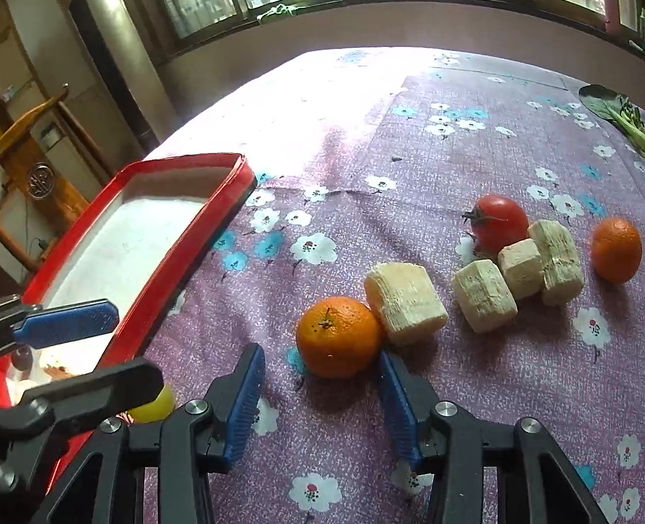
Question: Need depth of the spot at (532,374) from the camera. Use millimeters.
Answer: Around 101mm

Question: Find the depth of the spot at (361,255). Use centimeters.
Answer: Around 16.4cm

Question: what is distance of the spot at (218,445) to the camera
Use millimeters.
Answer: Around 66mm

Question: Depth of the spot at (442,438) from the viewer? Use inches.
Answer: Around 2.6in

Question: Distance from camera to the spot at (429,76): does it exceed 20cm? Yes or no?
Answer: Yes

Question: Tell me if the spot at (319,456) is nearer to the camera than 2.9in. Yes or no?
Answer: No

